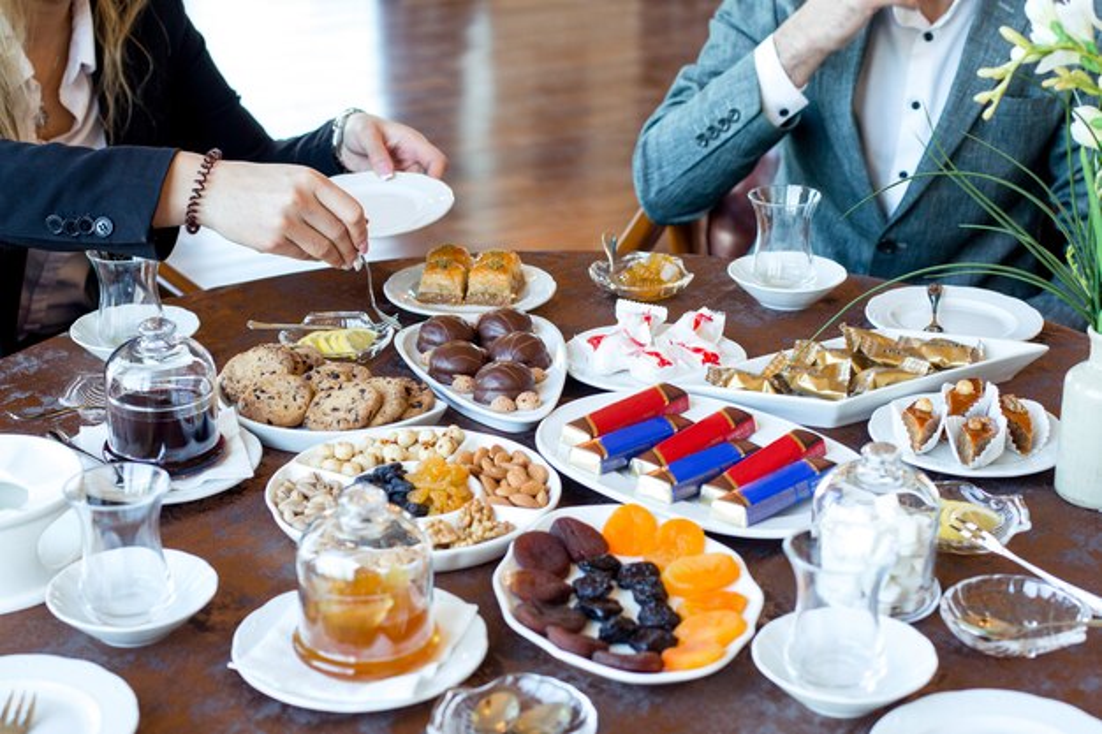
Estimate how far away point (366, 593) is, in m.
1.213
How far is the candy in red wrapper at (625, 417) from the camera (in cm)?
165.5
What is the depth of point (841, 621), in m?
1.200
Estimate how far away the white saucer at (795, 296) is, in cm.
209.8
